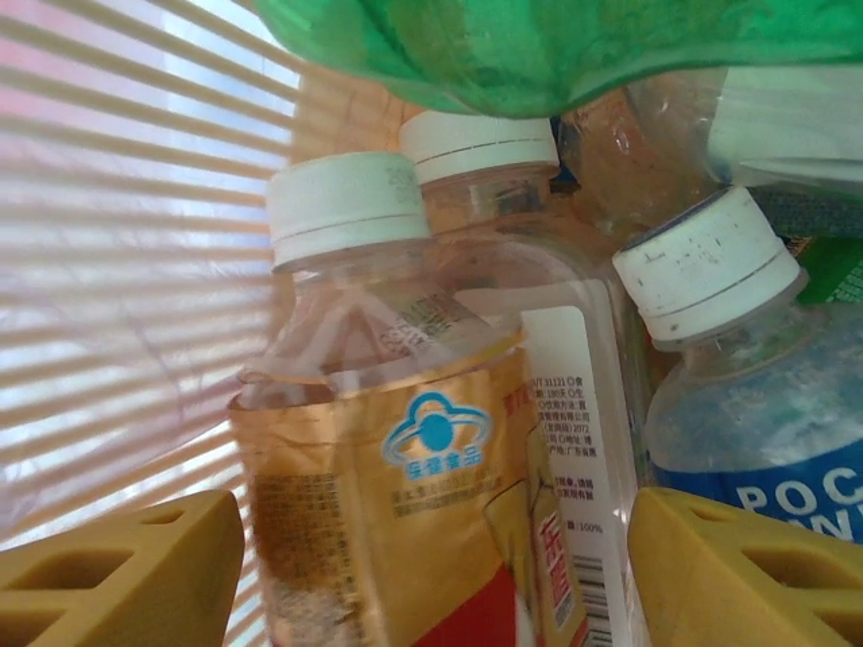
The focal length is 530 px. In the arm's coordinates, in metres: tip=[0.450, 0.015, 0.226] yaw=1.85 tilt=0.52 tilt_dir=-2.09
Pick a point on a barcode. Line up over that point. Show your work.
Barcode: at (588, 566)
Where the gripper would land: (436, 515)
Offset right in the image: about 0.023 m
Offset up in the image: about -0.025 m
Image right, in the arm's axes = (cos(yaw), sin(yaw)) = (cos(1.85), sin(1.85)) = (-0.276, 0.961)
Image up, in the arm's axes = (-sin(yaw), cos(yaw)) = (-0.961, -0.276)
Move = offset right * image right + offset up * image up = 0.023 * (-0.276, 0.961) + (-0.025) * (-0.961, -0.276) = (0.018, 0.029) m
New position = tip + move = (0.450, 0.015) + (0.018, 0.029) = (0.468, 0.044) m
Distance to move = sqrt(0.018^2 + 0.029^2) = 0.034 m
Lined up already (within 0.02 m)? 0.034 >= 0.02, so no
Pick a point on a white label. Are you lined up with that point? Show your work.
White label: at (558, 351)
Where the gripper would land: (436, 515)
Offset right in the image: about 0.015 m
Offset up in the image: about 0.025 m
Image right, in the arm's axes = (cos(yaw), sin(yaw)) = (cos(1.85), sin(1.85)) = (-0.276, 0.961)
Image up, in the arm's axes = (-sin(yaw), cos(yaw)) = (-0.961, -0.276)
Move = offset right * image right + offset up * image up = 0.015 * (-0.276, 0.961) + 0.025 * (-0.961, -0.276) = (-0.028, 0.008) m
New position = tip + move = (0.450, 0.015) + (-0.028, 0.008) = (0.422, 0.023) m
Distance to move = sqrt((-0.028)^2 + 0.008^2) = 0.029 m
Lined up (within 0.02 m)? 0.029 >= 0.02, so no
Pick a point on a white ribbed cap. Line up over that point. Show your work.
White ribbed cap: at (448, 144)
Where the gripper would land: (436, 515)
Offset right in the image: about -0.011 m (measured in the arm's xy plane; from this camera angle, the point appears right of the landing spot)
Offset up in the image: about 0.073 m
Image right, in the arm's axes = (cos(yaw), sin(yaw)) = (cos(1.85), sin(1.85)) = (-0.276, 0.961)
Image up, in the arm's axes = (-sin(yaw), cos(yaw)) = (-0.961, -0.276)
Move = offset right * image right + offset up * image up = -0.011 * (-0.276, 0.961) + 0.073 * (-0.961, -0.276) = (-0.067, -0.031) m
New position = tip + move = (0.450, 0.015) + (-0.067, -0.031) = (0.383, -0.016) m
Distance to move = sqrt((-0.067)^2 + (-0.031)^2) = 0.074 m
Lined up already (within 0.02 m)? 0.074 >= 0.02, so no
